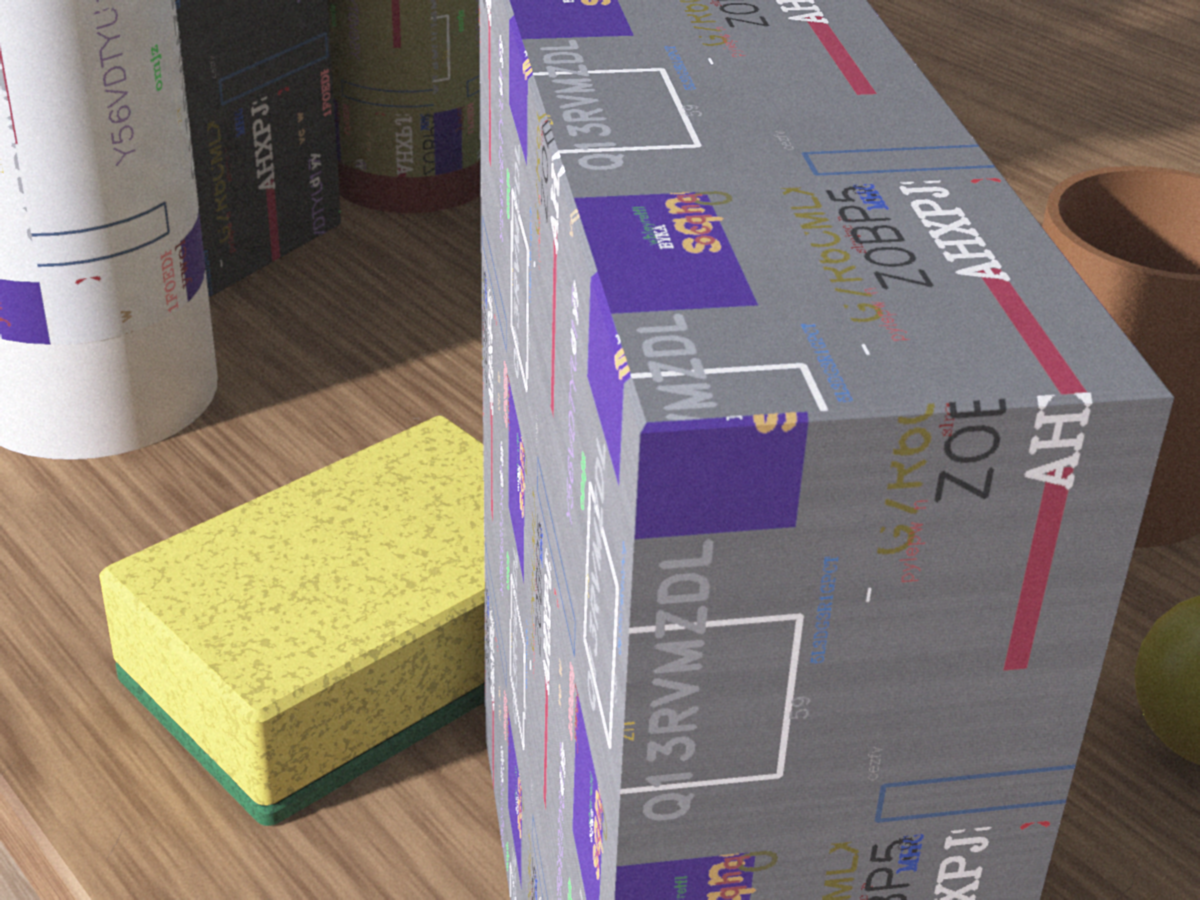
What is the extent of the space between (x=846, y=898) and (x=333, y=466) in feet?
0.834

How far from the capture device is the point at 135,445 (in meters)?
0.521

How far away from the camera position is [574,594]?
0.794 ft

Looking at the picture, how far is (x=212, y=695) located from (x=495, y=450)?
0.098 metres

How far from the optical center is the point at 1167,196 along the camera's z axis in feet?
1.647

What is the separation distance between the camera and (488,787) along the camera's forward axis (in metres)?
0.414

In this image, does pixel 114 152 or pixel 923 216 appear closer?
pixel 923 216

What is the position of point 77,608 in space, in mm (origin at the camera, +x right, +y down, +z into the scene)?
(-139, 42, 462)

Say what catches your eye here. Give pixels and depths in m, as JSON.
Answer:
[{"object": "sponge", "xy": [315, 620], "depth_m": 0.407}]

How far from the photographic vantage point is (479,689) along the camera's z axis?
1.421ft

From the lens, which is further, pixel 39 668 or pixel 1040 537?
pixel 39 668

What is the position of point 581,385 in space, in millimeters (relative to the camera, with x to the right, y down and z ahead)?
(-2, -8, 221)

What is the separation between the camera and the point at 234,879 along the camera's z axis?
0.389m

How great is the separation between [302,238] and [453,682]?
0.252 meters

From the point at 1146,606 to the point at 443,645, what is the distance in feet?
0.649

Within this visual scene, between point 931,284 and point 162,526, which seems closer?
point 931,284

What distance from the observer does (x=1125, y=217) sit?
507mm

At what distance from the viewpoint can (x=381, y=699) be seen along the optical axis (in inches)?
16.02
